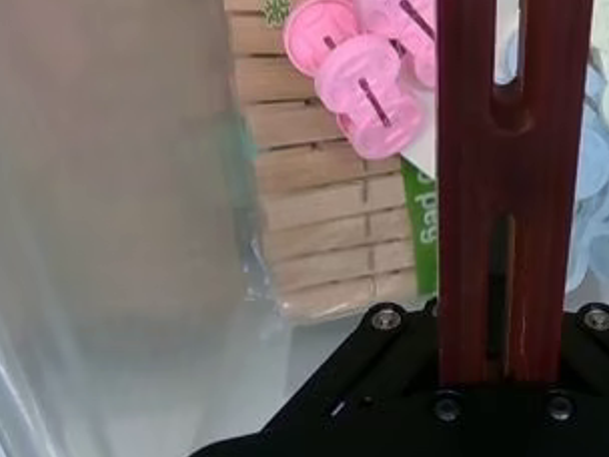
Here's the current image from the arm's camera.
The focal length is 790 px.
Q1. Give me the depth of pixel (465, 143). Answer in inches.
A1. Its depth is about 4.2 in.

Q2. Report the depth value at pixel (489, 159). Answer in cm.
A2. Looks like 10.8 cm.

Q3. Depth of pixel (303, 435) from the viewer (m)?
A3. Approximately 0.124 m.

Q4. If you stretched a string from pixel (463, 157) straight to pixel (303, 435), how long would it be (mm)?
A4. roughly 49 mm

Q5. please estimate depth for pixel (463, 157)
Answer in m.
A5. Its depth is about 0.108 m.

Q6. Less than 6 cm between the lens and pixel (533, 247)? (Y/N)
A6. N.

